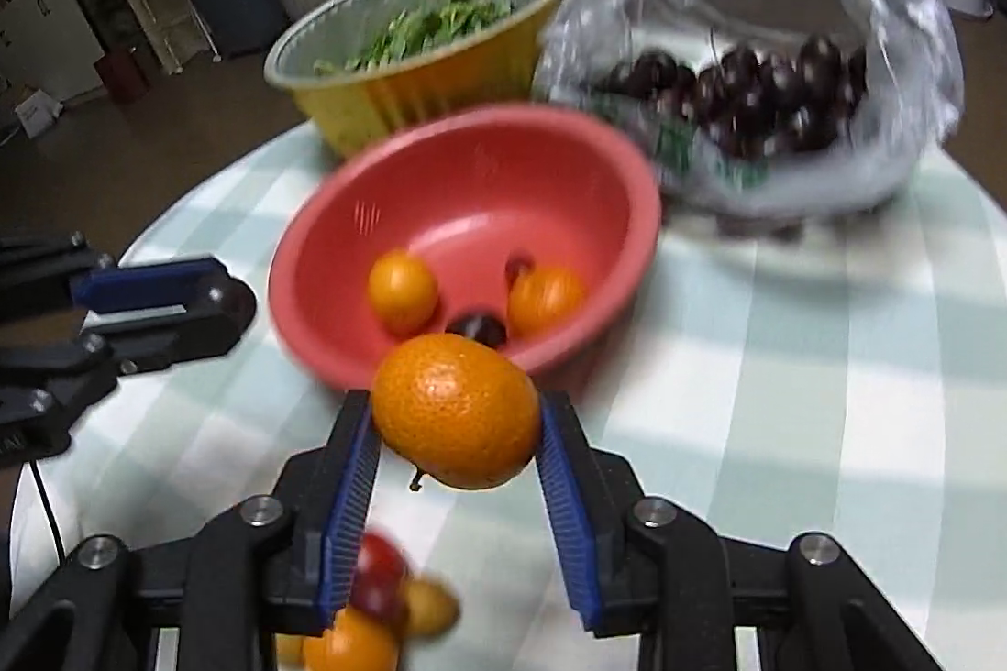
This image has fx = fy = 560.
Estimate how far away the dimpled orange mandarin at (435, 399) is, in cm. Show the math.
True size ≈ 3.5 cm
Edges: (378, 371), (535, 450)
Apparent size = √((535 − 378)² + (450 − 371)²) = 176 px
Depth = focal length × true size / apparent size = 560 × 3.5 / 176 = 11.1 cm
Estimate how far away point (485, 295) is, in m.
0.302
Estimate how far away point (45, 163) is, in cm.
244.9
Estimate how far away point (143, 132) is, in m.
2.130
